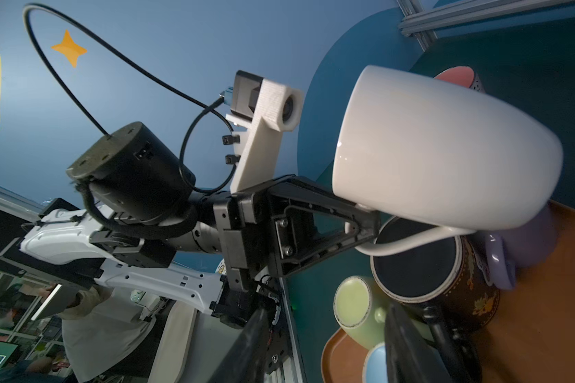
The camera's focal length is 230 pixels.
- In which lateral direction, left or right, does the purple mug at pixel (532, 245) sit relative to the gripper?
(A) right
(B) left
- A
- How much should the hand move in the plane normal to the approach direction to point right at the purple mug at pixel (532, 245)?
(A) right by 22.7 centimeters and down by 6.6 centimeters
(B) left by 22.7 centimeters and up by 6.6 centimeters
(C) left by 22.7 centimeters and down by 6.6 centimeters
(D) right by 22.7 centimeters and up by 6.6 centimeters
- A
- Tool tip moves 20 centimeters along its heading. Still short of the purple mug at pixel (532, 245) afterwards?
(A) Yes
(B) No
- B
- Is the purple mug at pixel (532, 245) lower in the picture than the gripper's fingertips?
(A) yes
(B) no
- B
